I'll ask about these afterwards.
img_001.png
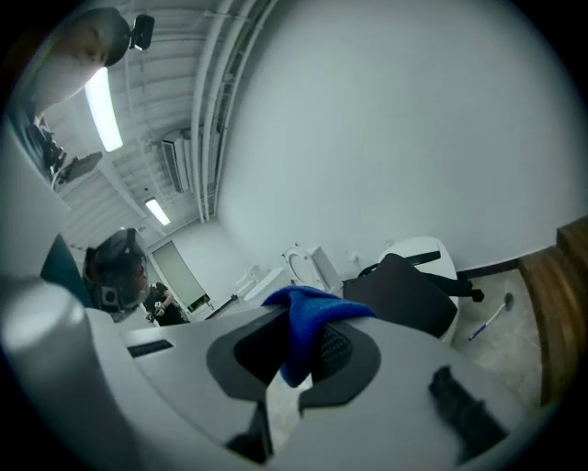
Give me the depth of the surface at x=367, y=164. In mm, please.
Around 772 mm.

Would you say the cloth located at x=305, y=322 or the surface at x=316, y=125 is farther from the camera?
The surface at x=316, y=125.

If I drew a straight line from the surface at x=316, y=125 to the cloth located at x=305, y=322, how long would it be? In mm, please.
Around 1154 mm.

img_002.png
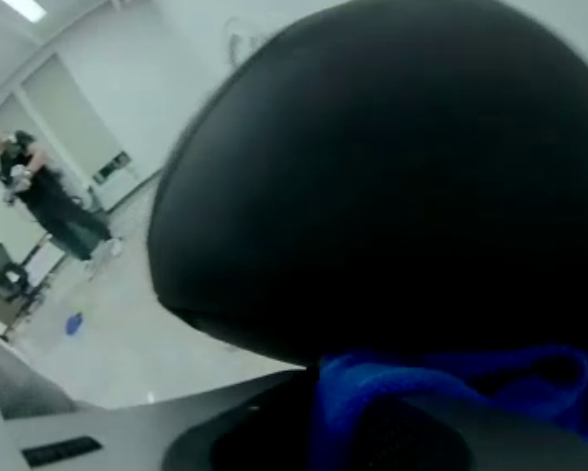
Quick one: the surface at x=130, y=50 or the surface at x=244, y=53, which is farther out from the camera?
The surface at x=130, y=50.

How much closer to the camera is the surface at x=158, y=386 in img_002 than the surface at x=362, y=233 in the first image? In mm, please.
232 mm.

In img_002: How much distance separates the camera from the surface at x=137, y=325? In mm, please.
Around 1183 mm.

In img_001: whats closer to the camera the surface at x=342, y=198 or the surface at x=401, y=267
The surface at x=401, y=267.

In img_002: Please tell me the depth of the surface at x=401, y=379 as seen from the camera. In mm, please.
Around 76 mm.

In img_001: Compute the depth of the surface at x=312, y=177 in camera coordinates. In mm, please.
Around 1124 mm.

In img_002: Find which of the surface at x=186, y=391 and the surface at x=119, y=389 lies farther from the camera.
The surface at x=119, y=389.

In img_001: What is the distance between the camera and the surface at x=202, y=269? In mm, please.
Around 3585 mm.

